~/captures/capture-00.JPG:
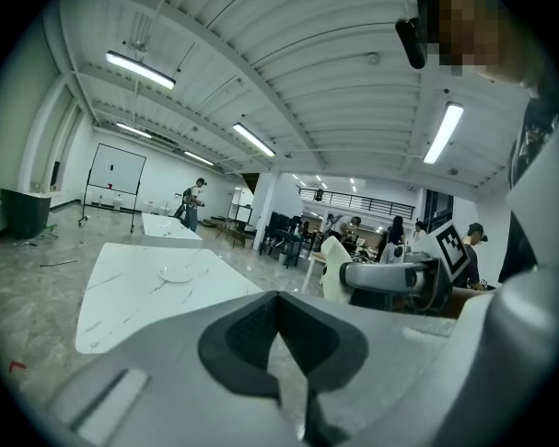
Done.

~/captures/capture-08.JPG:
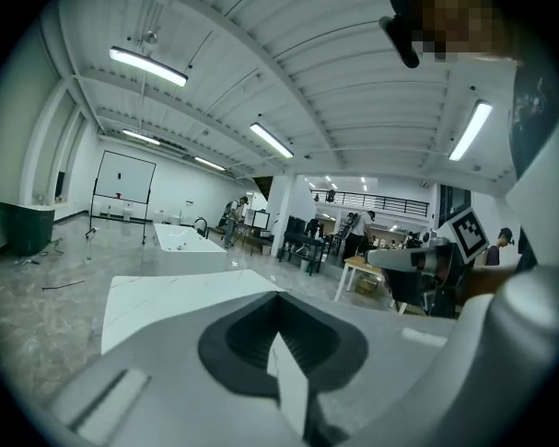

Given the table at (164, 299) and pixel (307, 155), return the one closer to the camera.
table at (164, 299)
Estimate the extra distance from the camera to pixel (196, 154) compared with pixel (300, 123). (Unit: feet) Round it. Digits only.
7
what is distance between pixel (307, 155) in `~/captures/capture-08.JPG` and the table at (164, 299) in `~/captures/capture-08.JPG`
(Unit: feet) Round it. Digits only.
11
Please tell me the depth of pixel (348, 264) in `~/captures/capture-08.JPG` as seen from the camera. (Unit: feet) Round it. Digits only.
6
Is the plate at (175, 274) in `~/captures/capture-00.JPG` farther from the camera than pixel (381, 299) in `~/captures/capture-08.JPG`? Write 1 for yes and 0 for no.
0
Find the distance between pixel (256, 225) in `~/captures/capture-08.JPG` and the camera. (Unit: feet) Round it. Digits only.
12
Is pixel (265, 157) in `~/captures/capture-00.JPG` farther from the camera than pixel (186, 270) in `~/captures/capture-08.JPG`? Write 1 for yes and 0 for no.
1
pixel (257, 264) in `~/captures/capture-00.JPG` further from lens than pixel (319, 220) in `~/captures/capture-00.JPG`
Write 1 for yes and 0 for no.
0
